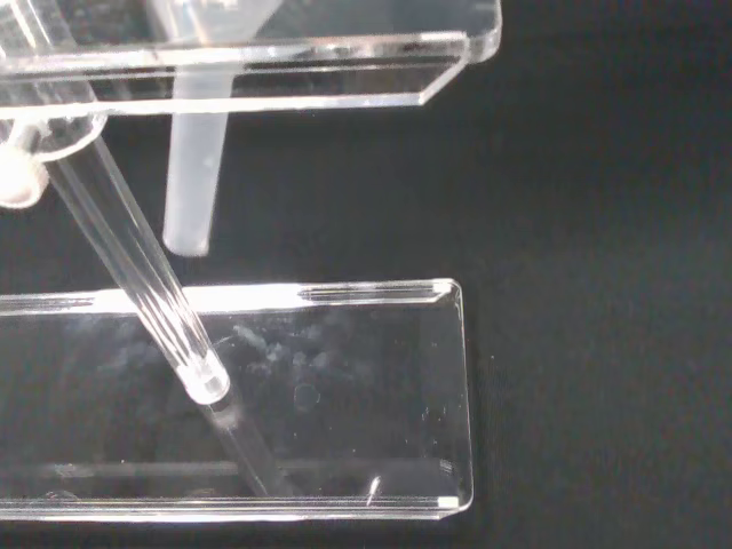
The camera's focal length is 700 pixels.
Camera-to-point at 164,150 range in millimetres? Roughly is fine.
366 mm

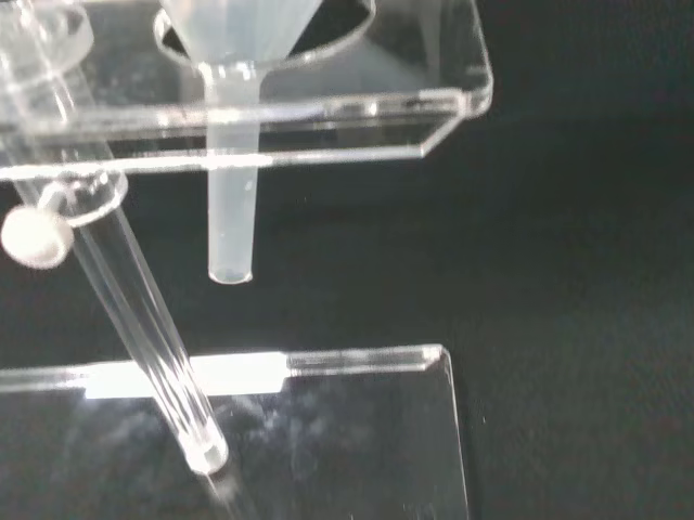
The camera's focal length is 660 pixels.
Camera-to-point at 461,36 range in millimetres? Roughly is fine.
123 mm

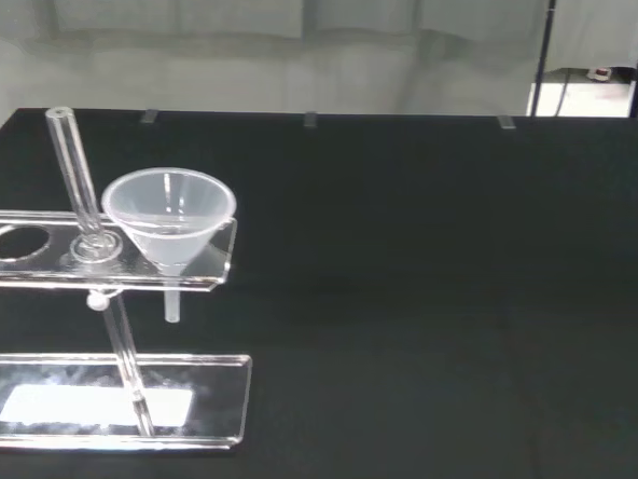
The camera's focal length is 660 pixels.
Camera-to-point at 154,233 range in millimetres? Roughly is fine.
435 mm

